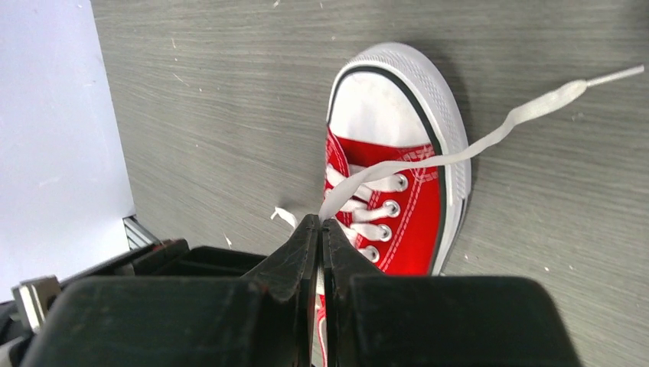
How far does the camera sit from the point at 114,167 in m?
0.66

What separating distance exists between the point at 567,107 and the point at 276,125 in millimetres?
217

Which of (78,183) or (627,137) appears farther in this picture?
(78,183)

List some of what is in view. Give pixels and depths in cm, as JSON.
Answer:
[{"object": "toe cap", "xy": [378, 108], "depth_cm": 17.8}]

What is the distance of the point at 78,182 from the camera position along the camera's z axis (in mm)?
615

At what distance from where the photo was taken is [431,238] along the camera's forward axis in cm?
19.4

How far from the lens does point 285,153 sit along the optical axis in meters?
0.31

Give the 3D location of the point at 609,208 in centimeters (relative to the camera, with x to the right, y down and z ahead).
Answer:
(13.9, 1.2, 16.1)

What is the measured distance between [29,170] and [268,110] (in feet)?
1.70

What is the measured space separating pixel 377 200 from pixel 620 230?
12.0 centimetres

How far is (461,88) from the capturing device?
0.622ft

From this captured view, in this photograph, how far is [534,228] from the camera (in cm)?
18.6

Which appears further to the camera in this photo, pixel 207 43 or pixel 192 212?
pixel 192 212

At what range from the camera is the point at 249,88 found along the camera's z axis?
1.024ft

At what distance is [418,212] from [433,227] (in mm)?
14

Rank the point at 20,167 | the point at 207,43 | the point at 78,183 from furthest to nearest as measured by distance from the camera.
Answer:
the point at 78,183 > the point at 20,167 > the point at 207,43

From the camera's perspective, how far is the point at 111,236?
69.4cm

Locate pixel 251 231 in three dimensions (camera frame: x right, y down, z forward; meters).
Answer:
(-0.087, 0.054, 0.383)
